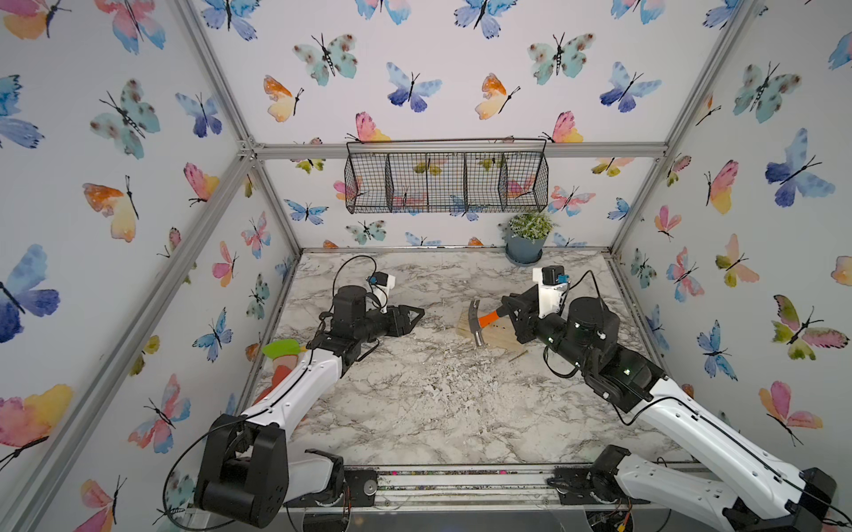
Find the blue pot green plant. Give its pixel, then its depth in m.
(525, 234), 1.099 m
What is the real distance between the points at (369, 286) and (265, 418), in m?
0.34
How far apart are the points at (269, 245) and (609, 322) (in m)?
1.03
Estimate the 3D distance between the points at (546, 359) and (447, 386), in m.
0.36
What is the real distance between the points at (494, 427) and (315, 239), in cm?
89.2
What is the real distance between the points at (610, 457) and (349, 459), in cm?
57.9
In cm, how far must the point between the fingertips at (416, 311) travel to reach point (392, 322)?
10.6
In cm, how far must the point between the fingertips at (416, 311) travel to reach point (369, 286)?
14.9
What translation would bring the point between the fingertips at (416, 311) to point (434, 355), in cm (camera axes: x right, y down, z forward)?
4.2, 14.0, 14.1
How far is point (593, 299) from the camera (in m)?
0.52
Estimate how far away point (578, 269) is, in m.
1.18
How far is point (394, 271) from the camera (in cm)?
117.2
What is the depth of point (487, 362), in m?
0.95
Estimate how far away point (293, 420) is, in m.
0.47
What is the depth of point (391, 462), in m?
0.79
